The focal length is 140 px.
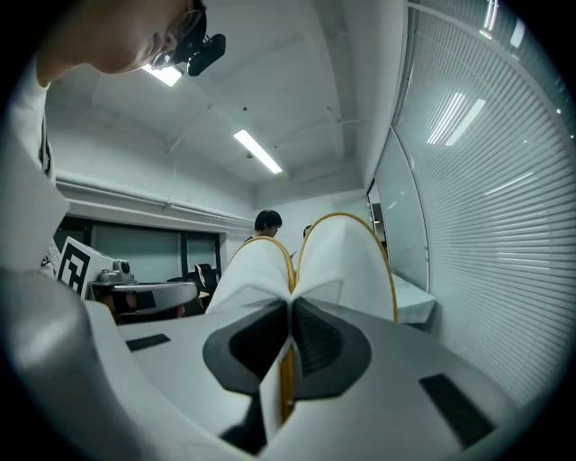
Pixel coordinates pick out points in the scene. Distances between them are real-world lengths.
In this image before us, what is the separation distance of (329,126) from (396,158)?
5.393ft

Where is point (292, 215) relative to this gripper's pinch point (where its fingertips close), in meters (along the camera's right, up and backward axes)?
(0.016, 0.434, -3.300)

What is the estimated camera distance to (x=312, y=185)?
3315 millimetres

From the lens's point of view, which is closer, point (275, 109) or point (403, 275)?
point (403, 275)

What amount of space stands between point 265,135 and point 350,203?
7.454 ft

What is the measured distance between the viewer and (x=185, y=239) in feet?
7.393

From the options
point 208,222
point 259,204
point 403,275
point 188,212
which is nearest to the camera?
point 403,275

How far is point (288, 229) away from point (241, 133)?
2.331 meters

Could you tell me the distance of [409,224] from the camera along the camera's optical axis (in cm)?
109.0

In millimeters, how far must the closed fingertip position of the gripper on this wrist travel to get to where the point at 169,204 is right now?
2148

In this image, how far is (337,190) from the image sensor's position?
3.060 m

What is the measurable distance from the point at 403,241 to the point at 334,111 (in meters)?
2.163

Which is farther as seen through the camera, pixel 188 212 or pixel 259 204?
pixel 259 204

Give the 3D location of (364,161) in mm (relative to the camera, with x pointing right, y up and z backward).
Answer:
(1419, 1358, -2318)

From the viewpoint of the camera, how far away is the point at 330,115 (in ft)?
5.920

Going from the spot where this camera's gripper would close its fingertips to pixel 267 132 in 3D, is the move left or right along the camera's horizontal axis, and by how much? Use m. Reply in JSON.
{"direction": "left", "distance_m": 0.433}

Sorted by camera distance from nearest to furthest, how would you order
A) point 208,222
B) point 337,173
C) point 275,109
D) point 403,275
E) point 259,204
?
point 403,275
point 275,109
point 208,222
point 337,173
point 259,204

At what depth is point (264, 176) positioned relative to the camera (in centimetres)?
352.3

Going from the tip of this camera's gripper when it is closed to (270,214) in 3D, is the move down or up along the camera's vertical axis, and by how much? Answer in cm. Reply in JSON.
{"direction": "up", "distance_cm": 19.1}

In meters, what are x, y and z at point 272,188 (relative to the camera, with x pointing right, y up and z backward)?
(-0.554, 1.199, -3.746)

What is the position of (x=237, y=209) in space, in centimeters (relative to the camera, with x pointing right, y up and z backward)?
(-137.7, 54.0, -326.8)

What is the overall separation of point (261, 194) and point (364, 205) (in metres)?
2.761

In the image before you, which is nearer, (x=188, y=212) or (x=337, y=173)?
(x=188, y=212)

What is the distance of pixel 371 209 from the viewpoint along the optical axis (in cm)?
269.6

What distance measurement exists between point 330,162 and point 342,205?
1220 mm

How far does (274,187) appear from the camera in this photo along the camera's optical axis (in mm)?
3727

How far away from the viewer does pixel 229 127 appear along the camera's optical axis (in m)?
1.863
